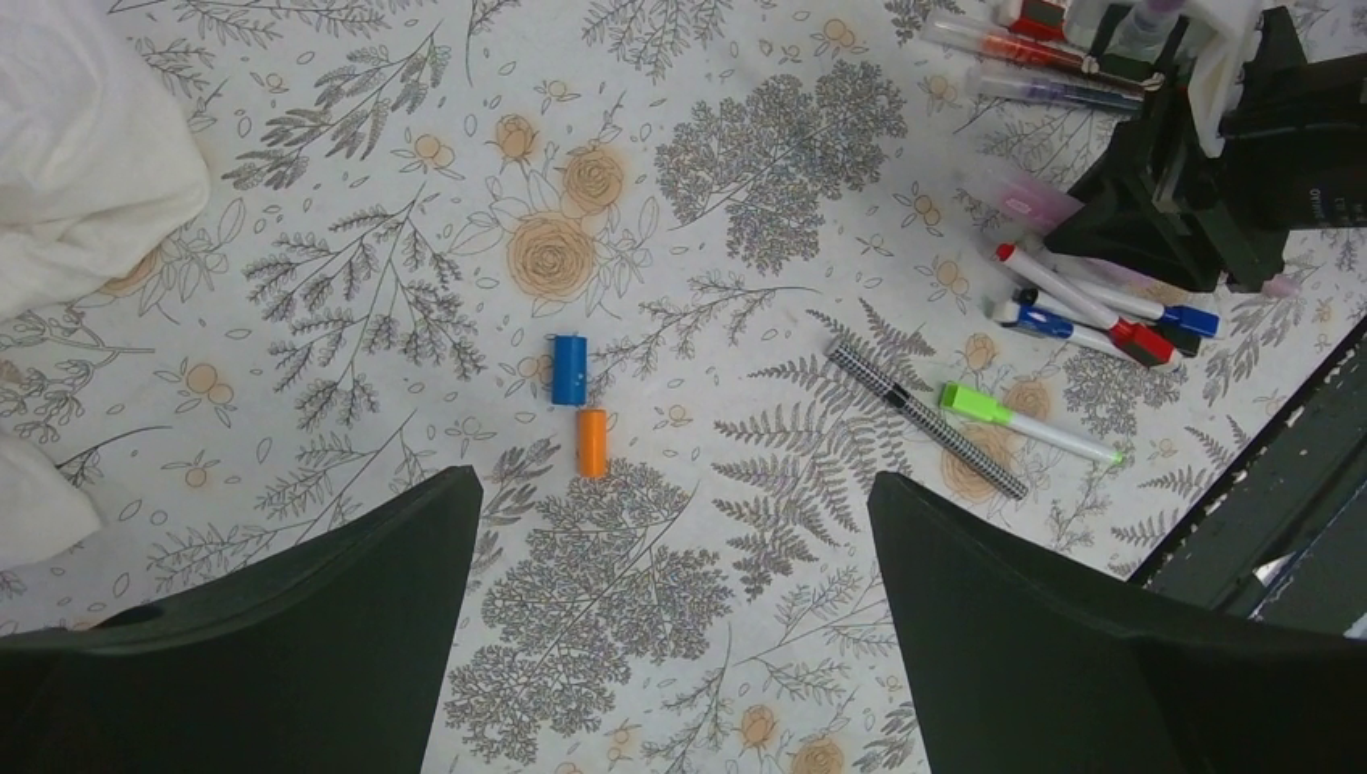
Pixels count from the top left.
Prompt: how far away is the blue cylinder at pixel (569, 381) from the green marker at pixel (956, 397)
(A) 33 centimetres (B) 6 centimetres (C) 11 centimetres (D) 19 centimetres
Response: D

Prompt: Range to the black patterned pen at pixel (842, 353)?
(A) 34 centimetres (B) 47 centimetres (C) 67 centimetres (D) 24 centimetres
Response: A

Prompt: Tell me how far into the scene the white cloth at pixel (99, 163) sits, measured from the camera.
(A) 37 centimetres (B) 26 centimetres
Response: B

